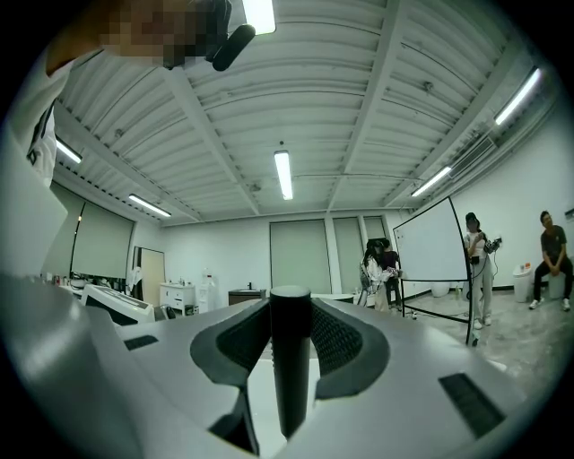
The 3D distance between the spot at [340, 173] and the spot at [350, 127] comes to 1.13 m.
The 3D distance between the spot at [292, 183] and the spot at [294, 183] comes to 0.05 m.
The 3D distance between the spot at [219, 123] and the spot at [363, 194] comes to 4.24 m.
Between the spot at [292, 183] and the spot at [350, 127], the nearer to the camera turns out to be the spot at [350, 127].
